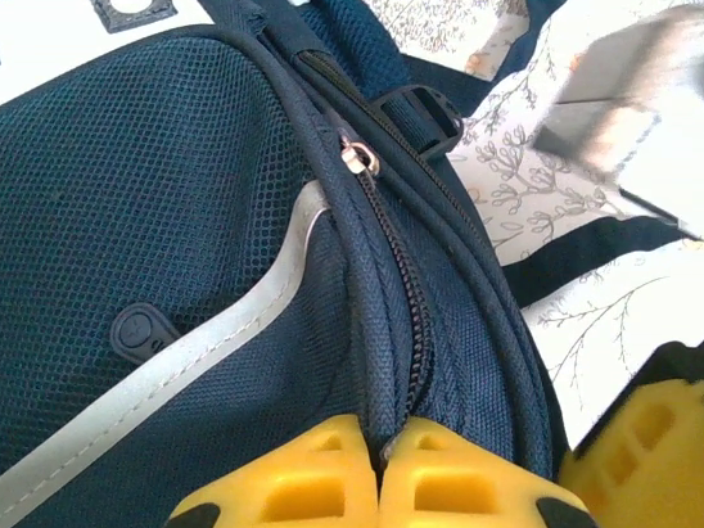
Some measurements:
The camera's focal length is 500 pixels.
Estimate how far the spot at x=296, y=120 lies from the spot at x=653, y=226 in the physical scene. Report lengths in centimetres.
22.3 cm.

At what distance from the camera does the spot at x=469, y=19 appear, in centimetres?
29.9 cm.

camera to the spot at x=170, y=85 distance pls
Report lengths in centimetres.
14.2 cm.

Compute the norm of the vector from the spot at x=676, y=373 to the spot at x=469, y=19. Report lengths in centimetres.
25.8 cm.

